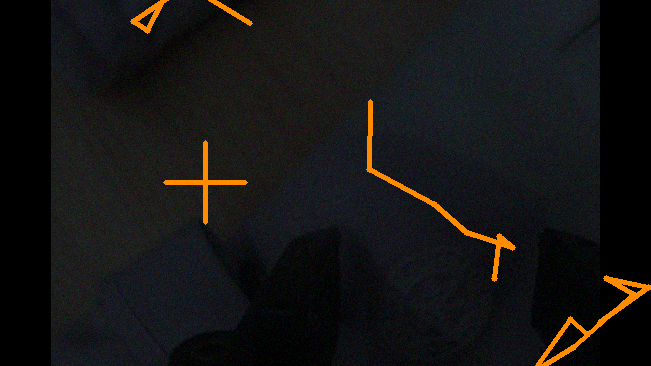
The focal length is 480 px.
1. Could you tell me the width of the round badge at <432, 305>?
Approx. 0.026 m
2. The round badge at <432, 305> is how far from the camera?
Approx. 0.123 m
